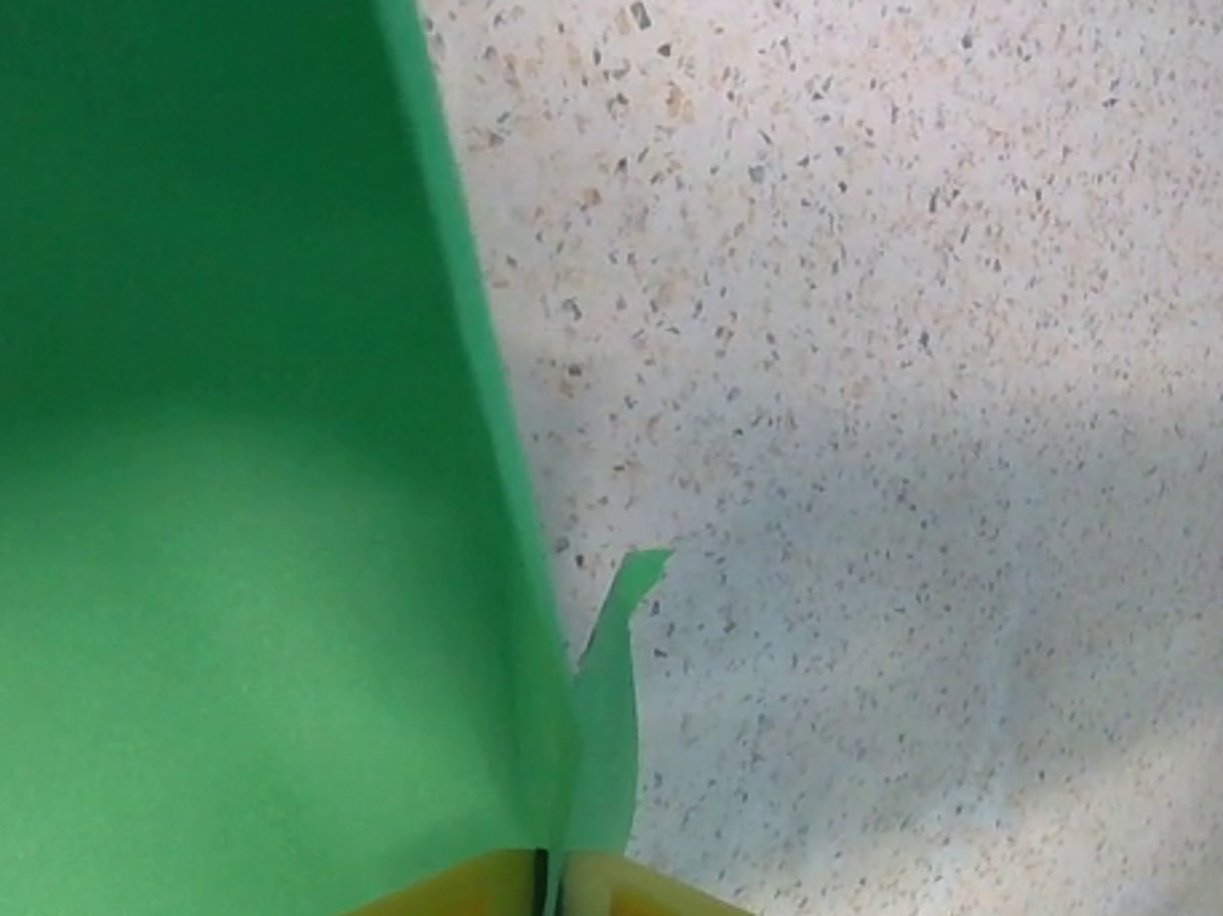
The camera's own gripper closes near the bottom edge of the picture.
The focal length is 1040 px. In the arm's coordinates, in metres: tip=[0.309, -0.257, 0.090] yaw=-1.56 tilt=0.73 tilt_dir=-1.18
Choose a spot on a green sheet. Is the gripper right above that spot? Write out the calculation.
Green sheet: at (116, 594)
Going straight down, the gripper lands at: (217, 673)
Offset right in the image ≈ -0.013 m
Offset up in the image ≈ 0.014 m
Image right, in the arm's axes = (cos(yaw), sin(yaw)) = (cos(-1.56), sin(-1.56)) = (0.011, -1.000)
Image up, in the arm's axes = (-sin(yaw), cos(yaw)) = (1.000, 0.011)
Move = offset right × image right + offset up × image up = -0.013 × (0.011, -1.000) + 0.014 × (1.000, 0.011) = (0.014, 0.013) m
New position = tip + move = (0.309, -0.257) + (0.014, 0.013) = (0.323, -0.244) m
Length of the move = √(0.014² + 0.013²) = 0.019 m
Lined up (within 0.02 m)? 0.019 < 0.02, so yes
